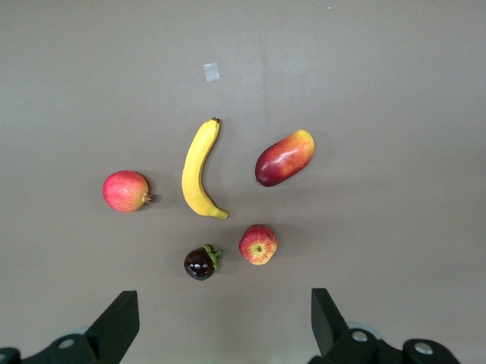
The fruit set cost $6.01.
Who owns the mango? Can't tell from the photo
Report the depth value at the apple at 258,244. approximately 0.532 m
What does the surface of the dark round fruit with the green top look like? Smooth and shiny
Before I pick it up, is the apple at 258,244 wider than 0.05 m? yes
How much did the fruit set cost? $6.01
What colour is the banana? Yellow
